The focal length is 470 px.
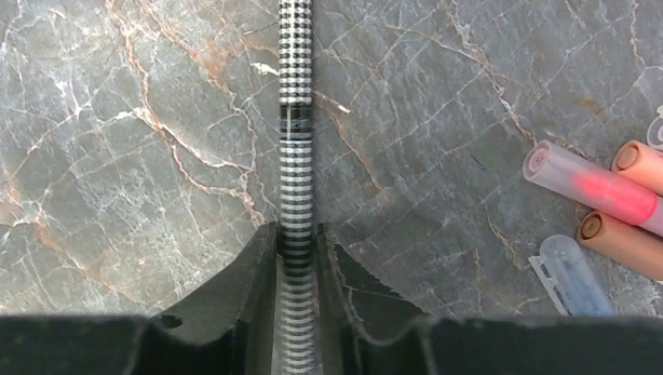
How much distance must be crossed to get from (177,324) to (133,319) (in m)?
0.039

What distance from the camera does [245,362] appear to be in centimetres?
6.1

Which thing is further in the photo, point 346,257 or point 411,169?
point 411,169

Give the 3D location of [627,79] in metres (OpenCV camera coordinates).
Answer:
(0.093, -0.034, 0.151)

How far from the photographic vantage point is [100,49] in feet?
0.457

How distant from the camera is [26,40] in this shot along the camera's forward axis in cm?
13.7

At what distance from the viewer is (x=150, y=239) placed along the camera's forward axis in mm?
151

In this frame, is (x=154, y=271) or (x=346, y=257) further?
(x=154, y=271)

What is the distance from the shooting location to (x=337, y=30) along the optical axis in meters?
0.143

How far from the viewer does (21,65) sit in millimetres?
139

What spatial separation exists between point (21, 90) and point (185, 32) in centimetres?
5.6

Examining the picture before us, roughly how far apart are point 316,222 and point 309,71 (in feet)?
0.156

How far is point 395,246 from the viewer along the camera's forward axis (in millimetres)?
156

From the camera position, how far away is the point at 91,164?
14.5 centimetres

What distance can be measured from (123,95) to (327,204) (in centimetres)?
7.3

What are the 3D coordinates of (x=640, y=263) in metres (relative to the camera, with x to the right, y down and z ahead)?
(0.097, 0.024, 0.153)

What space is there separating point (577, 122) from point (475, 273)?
2.30 inches

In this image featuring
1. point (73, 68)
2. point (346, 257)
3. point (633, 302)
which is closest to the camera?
point (346, 257)

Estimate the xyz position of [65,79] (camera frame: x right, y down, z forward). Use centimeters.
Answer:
(-8.4, -3.4, 14.0)

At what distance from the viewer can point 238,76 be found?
14.3 centimetres

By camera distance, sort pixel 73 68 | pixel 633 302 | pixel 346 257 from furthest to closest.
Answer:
pixel 633 302 → pixel 73 68 → pixel 346 257
